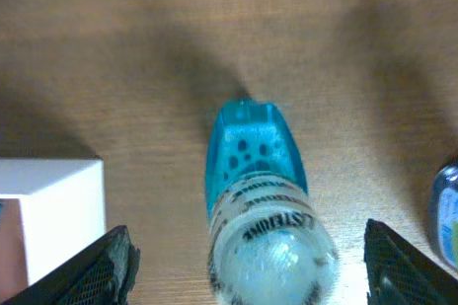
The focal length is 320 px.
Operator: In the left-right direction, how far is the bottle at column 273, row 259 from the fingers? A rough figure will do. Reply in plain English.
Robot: About 12 mm right.
